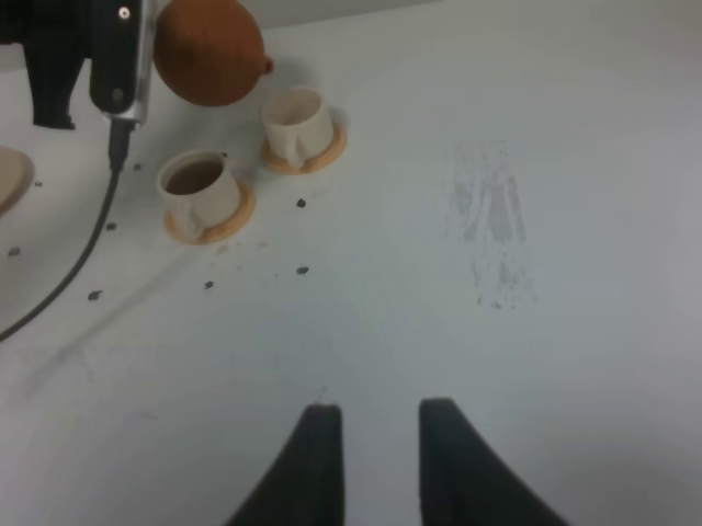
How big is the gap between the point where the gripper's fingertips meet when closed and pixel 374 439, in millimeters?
279

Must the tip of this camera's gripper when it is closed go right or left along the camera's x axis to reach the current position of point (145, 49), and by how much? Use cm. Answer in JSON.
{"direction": "left", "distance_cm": 10.9}

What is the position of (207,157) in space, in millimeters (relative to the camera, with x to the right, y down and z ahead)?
(-112, -87, 525)

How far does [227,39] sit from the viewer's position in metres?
0.39

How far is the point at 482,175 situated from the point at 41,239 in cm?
36.9

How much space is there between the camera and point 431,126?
0.56m

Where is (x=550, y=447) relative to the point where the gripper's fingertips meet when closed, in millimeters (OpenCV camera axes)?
(106, 69, 248)

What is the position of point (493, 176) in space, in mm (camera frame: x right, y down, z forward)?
(111, -70, 512)

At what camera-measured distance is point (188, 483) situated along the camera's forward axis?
39.3cm

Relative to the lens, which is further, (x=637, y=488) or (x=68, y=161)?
(x=68, y=161)

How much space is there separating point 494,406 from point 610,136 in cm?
25.2

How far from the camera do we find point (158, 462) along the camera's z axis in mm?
406

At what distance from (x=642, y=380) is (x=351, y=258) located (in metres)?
0.21

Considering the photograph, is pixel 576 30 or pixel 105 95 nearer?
pixel 105 95

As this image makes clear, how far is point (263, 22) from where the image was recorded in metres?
0.71

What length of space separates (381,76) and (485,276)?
263 mm

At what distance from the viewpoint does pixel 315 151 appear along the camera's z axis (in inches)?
21.75

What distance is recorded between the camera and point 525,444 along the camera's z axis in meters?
0.37

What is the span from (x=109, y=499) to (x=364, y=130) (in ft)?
1.15

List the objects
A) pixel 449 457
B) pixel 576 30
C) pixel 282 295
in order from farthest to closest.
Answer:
pixel 576 30 → pixel 282 295 → pixel 449 457

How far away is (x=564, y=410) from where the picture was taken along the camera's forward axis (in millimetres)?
380

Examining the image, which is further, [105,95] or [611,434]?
[611,434]

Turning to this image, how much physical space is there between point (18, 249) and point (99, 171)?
0.10 m

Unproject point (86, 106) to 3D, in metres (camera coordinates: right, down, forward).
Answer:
(-0.269, -0.164, 0.683)

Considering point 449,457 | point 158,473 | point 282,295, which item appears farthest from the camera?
point 282,295

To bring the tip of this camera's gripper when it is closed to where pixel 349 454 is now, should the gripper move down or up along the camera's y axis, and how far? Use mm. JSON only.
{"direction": "down", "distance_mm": 78}

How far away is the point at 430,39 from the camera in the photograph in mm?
649
